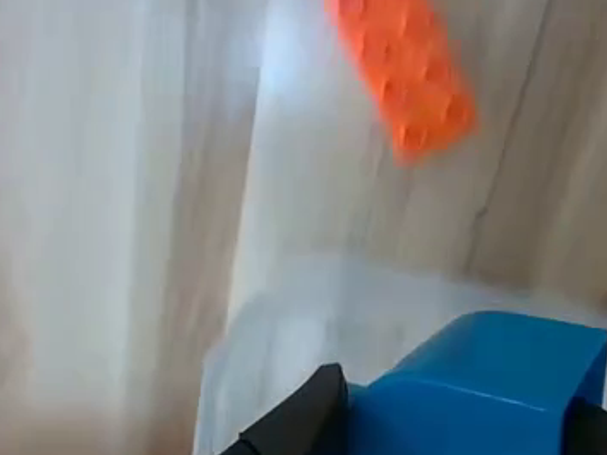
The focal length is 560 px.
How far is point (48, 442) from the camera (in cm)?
28.3
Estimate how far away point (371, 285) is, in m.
0.245
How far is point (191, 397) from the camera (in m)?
0.272
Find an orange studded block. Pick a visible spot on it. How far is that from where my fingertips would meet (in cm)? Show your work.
Where the fingertips would meet: pixel (421, 395), depth ≈ 11.0 cm
Orange studded block: pixel (386, 19), depth ≈ 19.6 cm
Forward = object depth − fingertip depth = 19.6 − 11.0 = 8.6 cm
Right of the fingertips ≈ -0.4 cm
Down from the fingertips ≈ -11.8 cm
Total distance = √(forward² + right² + down²) = √(8.6² + (-0.4)² + (-11.8)²) = 14.6 cm
